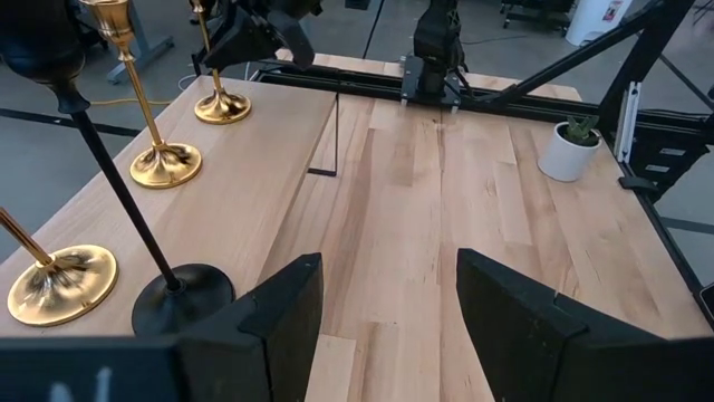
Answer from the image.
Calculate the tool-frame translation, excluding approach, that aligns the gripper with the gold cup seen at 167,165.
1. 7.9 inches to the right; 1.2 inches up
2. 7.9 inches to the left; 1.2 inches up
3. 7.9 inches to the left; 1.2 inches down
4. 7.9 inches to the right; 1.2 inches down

3

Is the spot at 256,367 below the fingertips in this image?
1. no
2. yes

2

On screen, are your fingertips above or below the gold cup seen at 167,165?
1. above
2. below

2

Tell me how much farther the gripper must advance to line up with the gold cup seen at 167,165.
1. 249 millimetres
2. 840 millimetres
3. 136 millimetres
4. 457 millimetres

1

